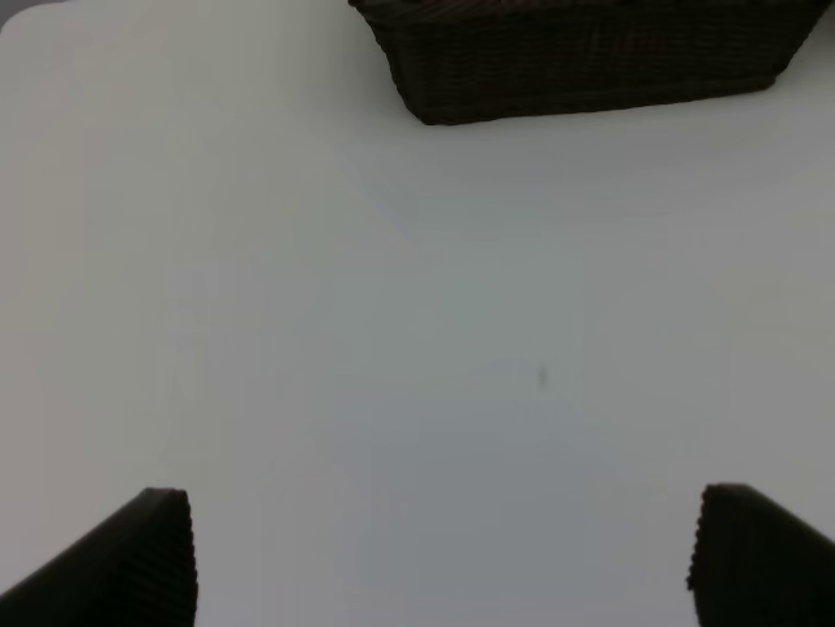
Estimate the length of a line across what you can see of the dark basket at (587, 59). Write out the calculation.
True span ~ 24.1 cm
Edge pixels: (388, 62), (788, 62)
Span in pixels = 788 - 388 = 400 px
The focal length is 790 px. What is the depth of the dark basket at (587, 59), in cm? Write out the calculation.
Depth = focal length * true span / span in pixels = 790 * 24.1 / 400 = 47.6 cm
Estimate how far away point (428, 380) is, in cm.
40.2
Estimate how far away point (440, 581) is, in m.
0.344
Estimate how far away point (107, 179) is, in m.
0.496
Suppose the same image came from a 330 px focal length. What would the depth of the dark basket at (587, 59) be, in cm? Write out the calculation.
Depth = focal length * true span / span in pixels = 330 * 24.1 / 400 = 19.9 cm
